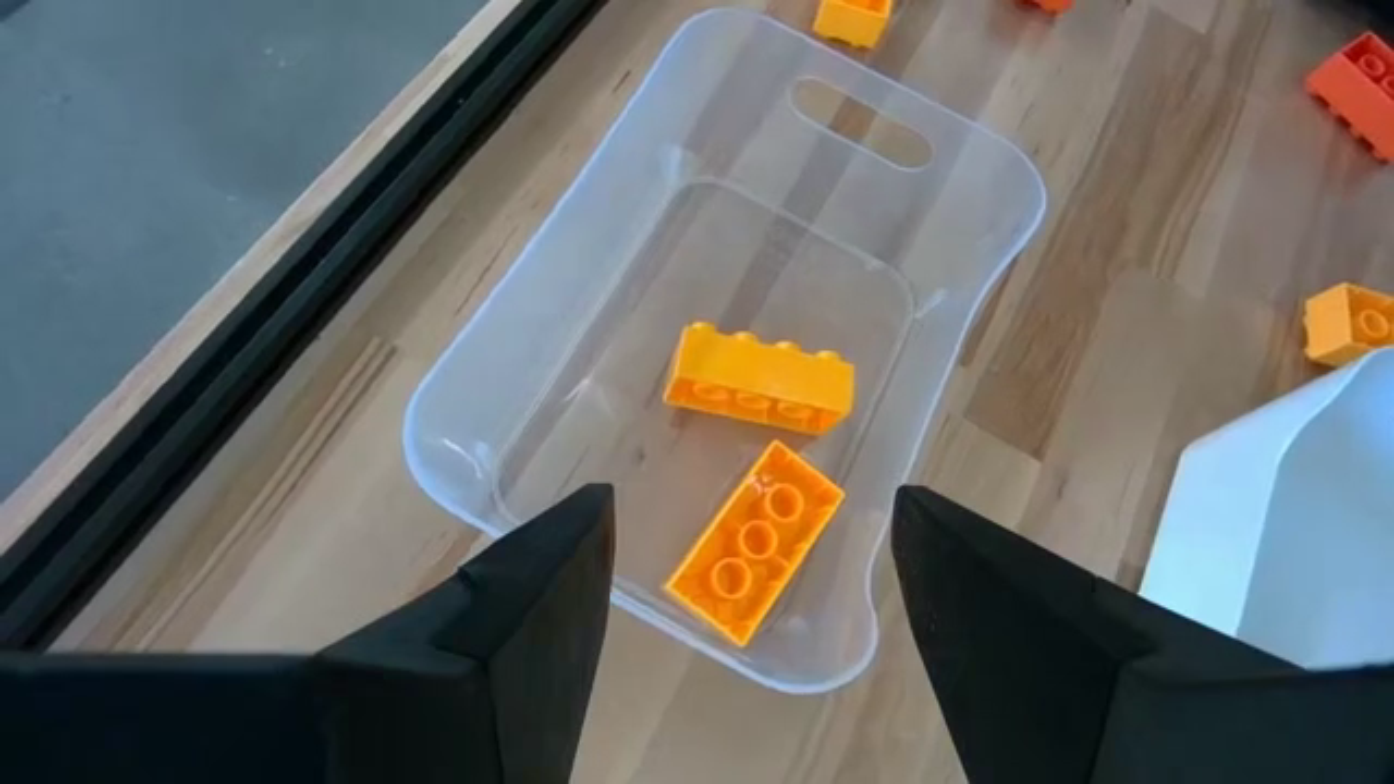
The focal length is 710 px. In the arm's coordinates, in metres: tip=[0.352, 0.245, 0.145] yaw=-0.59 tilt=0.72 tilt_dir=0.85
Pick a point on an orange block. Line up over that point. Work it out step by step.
Orange block: at (732, 576)
Spot straight below the gripper: (687, 600)
Offset right in the picture: about 0.016 m
Offset up in the picture: about 0.008 m
Picture right, in the arm's axes = (cos(yaw), sin(yaw)) = (cos(-0.59), sin(-0.59)) = (0.831, -0.556)
Picture up, in the arm's axes = (-sin(yaw), cos(yaw)) = (0.556, 0.831)
Move = offset right * picture right + offset up * picture up = 0.016 * (0.831, -0.556) + 0.008 * (0.556, 0.831) = (0.018, -0.002) m
Target = tip + move = (0.352, 0.245) + (0.018, -0.002) = (0.370, 0.243) m
Length of the move = sqrt(0.018^2 + (-0.002)^2) = 0.018 m
Lined up already (within 0.02 m)? 0.018 < 0.02, so yes
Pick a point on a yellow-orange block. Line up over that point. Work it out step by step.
Yellow-orange block: at (748, 380)
Spot straight below the gripper: (687, 600)
Offset right in the picture: about 0.021 m
Offset up in the picture: about 0.075 m
Picture right, in the arm's axes = (cos(yaw), sin(yaw)) = (cos(-0.59), sin(-0.59)) = (0.831, -0.556)
Picture up, in the arm's axes = (-sin(yaw), cos(yaw)) = (0.556, 0.831)
Move = offset right * picture right + offset up * picture up = 0.021 * (0.831, -0.556) + 0.075 * (0.556, 0.831) = (0.059, 0.051) m
Target = tip + move = (0.352, 0.245) + (0.059, 0.051) = (0.411, 0.296) m
Length of the move = sqrt(0.059^2 + 0.051^2) = 0.078 m
Lined up already (within 0.02 m)? 0.078 >= 0.02, so no
